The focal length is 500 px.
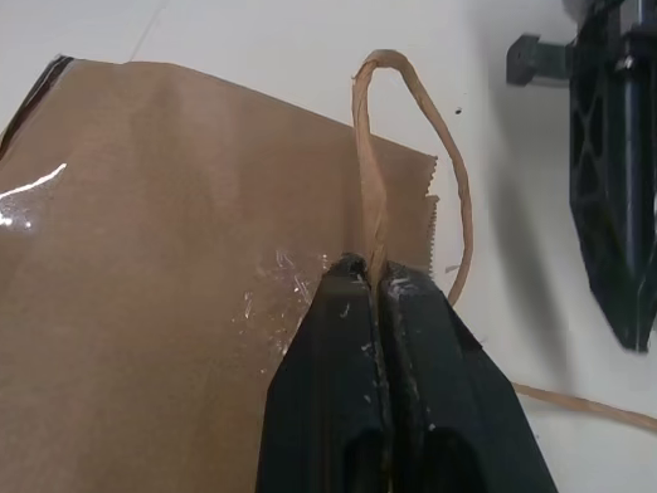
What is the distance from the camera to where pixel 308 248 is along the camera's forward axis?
0.448 feet

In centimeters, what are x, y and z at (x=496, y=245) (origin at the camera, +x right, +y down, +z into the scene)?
(6.7, 0.0, 20.0)

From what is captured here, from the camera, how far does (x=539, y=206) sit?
0.679 ft

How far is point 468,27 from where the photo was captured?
0.941 ft

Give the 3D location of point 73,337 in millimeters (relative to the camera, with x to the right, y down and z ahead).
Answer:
(-60, 22, 117)

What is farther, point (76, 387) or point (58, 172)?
point (58, 172)

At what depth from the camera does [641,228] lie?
0.114 m

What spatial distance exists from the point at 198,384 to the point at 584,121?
118 mm

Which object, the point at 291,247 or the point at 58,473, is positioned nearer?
the point at 58,473

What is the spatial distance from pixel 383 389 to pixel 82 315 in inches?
3.42

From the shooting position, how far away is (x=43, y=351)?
0.380 feet

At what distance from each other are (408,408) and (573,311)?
0.142 meters

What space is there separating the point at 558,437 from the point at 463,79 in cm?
17.9

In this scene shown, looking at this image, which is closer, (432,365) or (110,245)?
(432,365)

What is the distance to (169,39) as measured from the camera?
0.365 metres

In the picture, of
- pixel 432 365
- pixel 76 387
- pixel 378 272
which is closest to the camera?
pixel 432 365

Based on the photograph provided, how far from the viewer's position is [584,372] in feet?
0.547

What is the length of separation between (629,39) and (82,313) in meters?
0.153

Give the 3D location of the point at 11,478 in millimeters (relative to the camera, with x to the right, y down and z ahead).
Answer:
(-66, 49, 104)

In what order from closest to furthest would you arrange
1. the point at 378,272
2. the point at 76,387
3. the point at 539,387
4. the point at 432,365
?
the point at 432,365 < the point at 378,272 < the point at 76,387 < the point at 539,387

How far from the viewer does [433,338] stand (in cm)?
6.9

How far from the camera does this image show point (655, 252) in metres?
0.112
